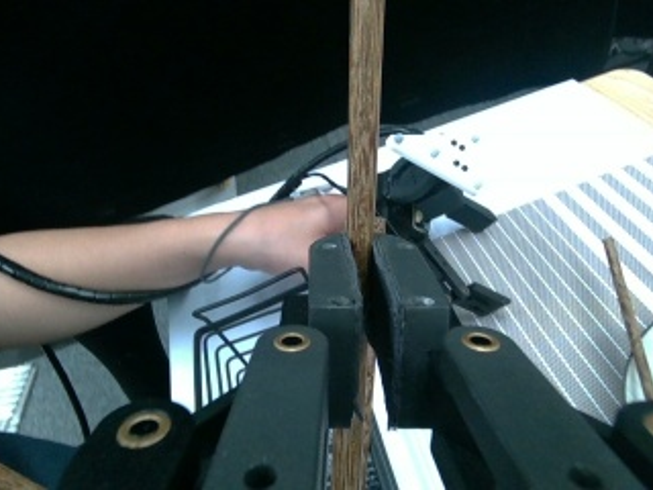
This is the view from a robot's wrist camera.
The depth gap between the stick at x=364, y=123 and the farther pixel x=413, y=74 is 44.9 inches.
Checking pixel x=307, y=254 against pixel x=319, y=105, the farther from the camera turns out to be pixel x=319, y=105.
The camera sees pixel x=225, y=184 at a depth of 58.8 inches.
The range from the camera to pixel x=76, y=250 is 13.5 inches.
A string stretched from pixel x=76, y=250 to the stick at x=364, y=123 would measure 13.0 inches.
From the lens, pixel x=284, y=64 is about 45.9 inches away.
